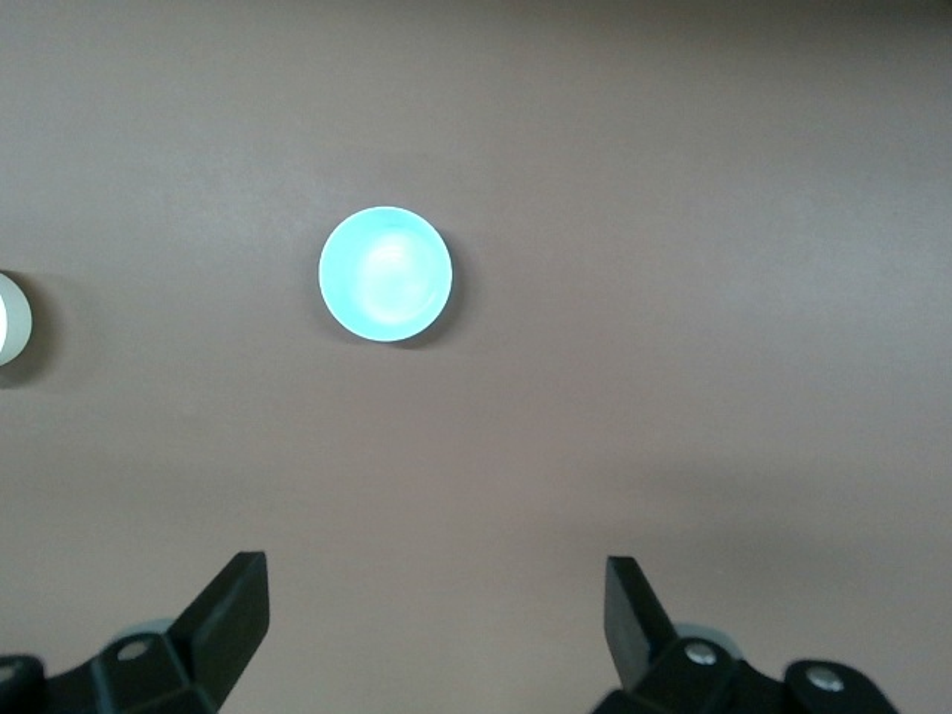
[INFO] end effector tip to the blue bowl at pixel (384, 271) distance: 16.9 in.
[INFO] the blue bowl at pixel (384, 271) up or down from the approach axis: Up.
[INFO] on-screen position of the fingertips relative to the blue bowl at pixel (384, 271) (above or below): Below.
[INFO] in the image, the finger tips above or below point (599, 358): Below.
